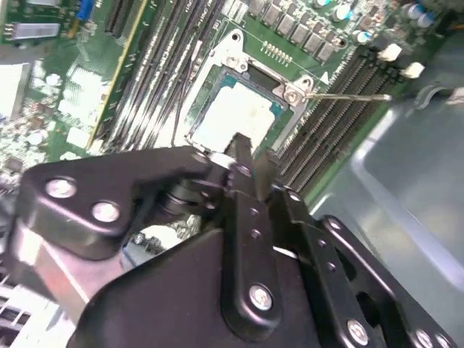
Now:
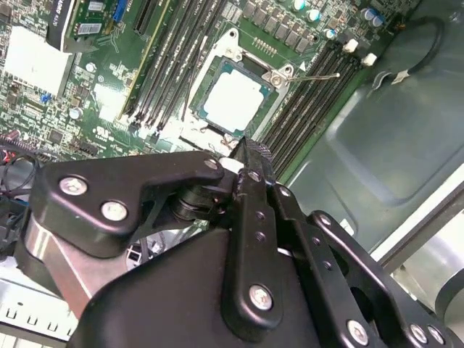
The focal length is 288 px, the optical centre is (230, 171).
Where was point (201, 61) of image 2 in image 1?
[195, 72]
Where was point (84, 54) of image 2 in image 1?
[43, 63]
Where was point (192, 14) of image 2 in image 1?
[183, 11]
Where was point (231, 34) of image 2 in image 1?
[234, 37]
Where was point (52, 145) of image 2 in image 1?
[11, 174]
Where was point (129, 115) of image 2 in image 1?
[104, 140]
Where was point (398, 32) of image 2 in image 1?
[450, 35]
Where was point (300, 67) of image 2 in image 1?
[321, 79]
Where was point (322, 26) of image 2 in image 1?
[352, 27]
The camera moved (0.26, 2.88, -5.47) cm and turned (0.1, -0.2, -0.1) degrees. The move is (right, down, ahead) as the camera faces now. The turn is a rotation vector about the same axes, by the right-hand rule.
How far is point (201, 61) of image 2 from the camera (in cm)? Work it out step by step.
Match in image 1: (195, 72)
Lens distortion: small
Without the rotation = (195, 72) rotated by (-0.1, 0.2, 0.1) degrees = (196, 73)
Shift in y = 73 - 61 = 12 px
Pixels from centre = 73 - 171 = -98 px
Depth = (focal length * move down - pixels from centre * move ahead) / shift = (288 * 2.88 - (-98) * (-5.47)) / 12 = (829.44 - 536.06) / 12 = 293.38 / 12 = 24.4 cm
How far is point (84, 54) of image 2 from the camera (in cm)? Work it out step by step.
Match in image 1: (43, 63)
Lens distortion: small
Without the rotation = (43, 63) rotated by (-0.1, 0.2, 0.1) degrees = (45, 63)
Shift in x = 45 - 84 = -39 px
Pixels from centre = 45 - 230 = -185 px
Depth = (focal length * move right - pixels from centre * move ahead) / shift = (288 * 0.26 - (-185) * (-5.47)) / (-39) = (74.88 - 1011.95) / (-39) = -937.07 / (-39) = 24.0 cm
